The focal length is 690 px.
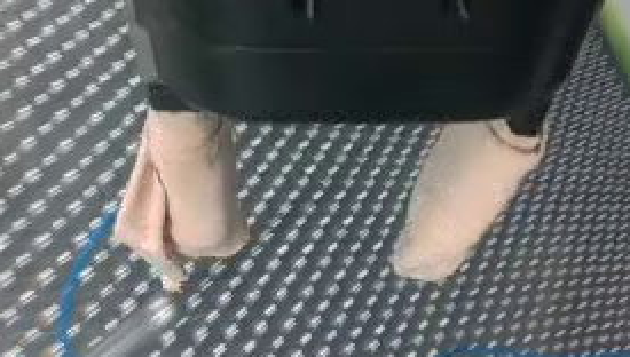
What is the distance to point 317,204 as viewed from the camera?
481 mm

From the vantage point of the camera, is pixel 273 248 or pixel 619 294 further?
pixel 619 294

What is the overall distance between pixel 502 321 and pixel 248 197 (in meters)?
0.223

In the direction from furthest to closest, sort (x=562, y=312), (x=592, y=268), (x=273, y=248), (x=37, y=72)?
(x=592, y=268)
(x=562, y=312)
(x=273, y=248)
(x=37, y=72)

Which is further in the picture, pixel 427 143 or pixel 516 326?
pixel 427 143

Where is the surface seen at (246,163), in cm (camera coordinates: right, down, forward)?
(-4.6, -1.0, 46.4)

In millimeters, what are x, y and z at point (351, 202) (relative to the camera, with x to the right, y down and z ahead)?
(26, 17, 500)

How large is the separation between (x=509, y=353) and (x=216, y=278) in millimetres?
238

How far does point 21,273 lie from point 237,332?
0.125 metres

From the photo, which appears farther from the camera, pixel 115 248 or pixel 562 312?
pixel 562 312

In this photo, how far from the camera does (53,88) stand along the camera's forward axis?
1.347 feet

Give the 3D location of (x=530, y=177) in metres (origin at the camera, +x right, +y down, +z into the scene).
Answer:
(0.192, -0.001, 0.631)

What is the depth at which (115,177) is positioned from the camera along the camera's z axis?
0.408m

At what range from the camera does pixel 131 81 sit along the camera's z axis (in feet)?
1.456

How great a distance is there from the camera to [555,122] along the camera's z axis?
0.693 meters

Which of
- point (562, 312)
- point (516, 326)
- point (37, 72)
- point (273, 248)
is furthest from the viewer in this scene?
point (562, 312)

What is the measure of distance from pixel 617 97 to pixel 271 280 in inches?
20.66

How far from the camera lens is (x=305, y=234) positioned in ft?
1.526

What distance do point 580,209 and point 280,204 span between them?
1.071 feet

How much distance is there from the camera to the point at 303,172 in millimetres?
487

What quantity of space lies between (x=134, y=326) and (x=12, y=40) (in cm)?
24.7

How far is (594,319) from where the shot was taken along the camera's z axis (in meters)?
0.592

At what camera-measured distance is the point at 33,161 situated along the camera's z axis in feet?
1.261
